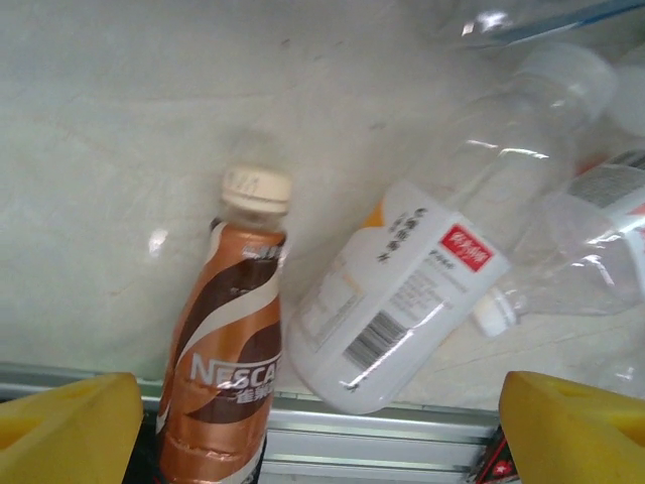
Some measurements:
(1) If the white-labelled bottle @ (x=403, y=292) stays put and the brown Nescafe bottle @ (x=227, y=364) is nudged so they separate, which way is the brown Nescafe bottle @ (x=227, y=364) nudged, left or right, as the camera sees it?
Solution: left
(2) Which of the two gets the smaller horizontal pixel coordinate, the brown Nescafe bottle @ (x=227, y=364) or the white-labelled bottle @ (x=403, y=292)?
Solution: the brown Nescafe bottle
